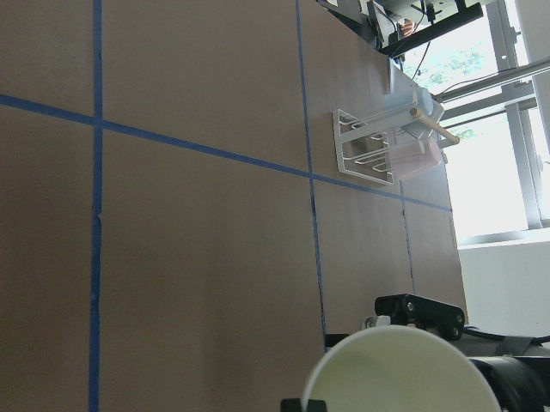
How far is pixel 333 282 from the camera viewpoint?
72.6cm

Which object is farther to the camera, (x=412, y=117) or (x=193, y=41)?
(x=412, y=117)

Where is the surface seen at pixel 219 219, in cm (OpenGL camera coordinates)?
(-7.6, -1.5, -54.3)

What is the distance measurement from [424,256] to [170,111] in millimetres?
818

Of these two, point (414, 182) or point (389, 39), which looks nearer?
point (414, 182)

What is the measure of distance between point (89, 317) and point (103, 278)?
39 mm

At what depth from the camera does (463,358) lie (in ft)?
0.796

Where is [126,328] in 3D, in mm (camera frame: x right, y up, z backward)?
(-156, -126, -419)

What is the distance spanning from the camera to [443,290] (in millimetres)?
1146

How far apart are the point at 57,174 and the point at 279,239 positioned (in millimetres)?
337

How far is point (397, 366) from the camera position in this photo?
250 mm

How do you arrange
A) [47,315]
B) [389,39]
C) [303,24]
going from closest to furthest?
1. [47,315]
2. [303,24]
3. [389,39]

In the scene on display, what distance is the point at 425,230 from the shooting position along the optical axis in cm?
111.9

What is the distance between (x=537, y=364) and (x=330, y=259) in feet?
1.364

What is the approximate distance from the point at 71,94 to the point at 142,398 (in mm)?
327

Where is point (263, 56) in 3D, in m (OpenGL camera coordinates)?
(-0.021, 0.259, -0.679)

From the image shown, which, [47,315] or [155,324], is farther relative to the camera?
[155,324]

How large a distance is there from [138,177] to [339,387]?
32.7 centimetres

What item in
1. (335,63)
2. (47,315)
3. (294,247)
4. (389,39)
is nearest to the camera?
(47,315)

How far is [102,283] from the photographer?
1.337 feet

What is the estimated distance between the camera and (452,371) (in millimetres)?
243

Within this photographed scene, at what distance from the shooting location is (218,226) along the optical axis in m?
0.540

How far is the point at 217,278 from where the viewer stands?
0.523 m
